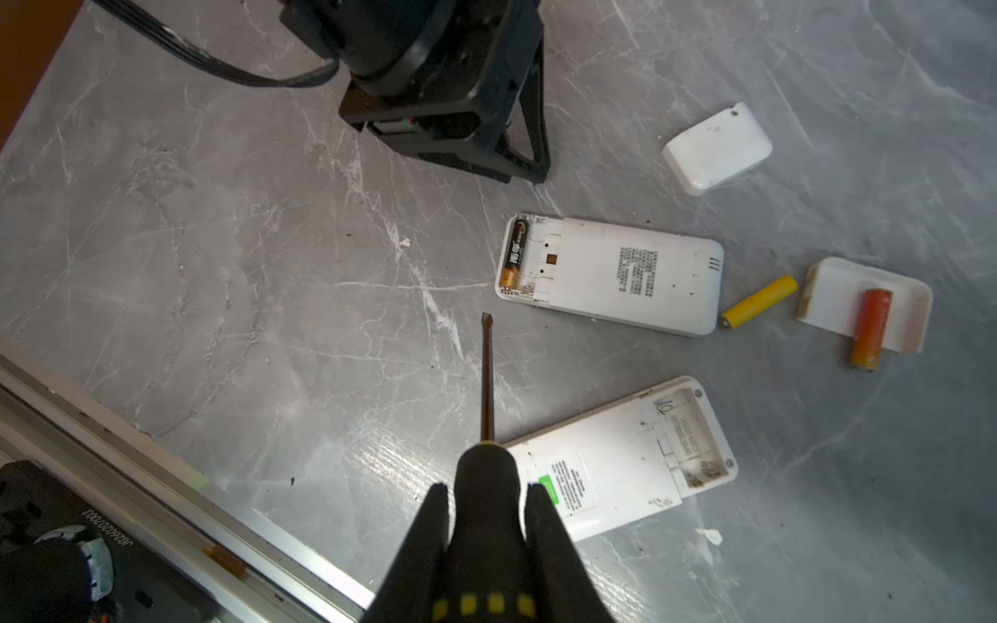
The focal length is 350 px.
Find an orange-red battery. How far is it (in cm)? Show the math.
Location: (874, 312)
Endpoints: (862, 370), (879, 288)
Size in the image = √((879 - 862)² + (370 - 288)²) = 84 px
Actual size ≈ 4.3 cm
Distance = focal length × actual size / size in the image = 350 × 4.3 / 84 = 17.9 cm
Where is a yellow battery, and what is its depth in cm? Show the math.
Location: (784, 286)
Endpoints: (722, 324), (794, 280)
Size in the image = √((794 - 722)² + (324 - 280)²) = 84 px
Actual size ≈ 4.6 cm
Distance = focal length × actual size / size in the image = 350 × 4.6 / 84 = 19.2 cm
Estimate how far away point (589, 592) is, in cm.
6.1
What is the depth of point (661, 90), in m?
0.24
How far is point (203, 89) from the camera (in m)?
0.29
